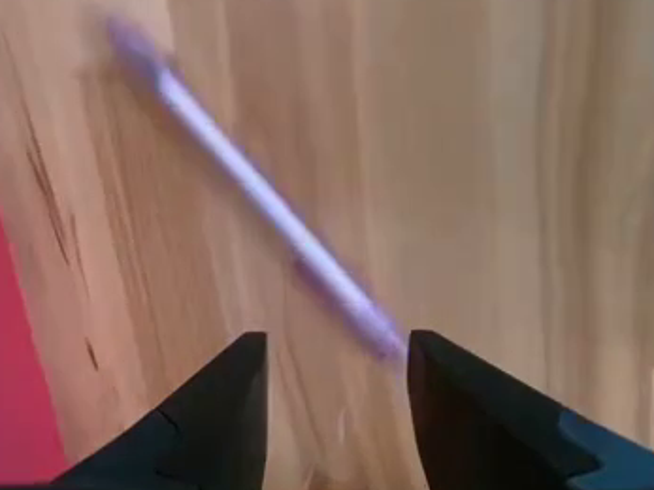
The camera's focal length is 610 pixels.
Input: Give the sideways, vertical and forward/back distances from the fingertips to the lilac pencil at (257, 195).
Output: 2.0 centimeters to the left, 0.6 centimeters up, 8.7 centimeters forward
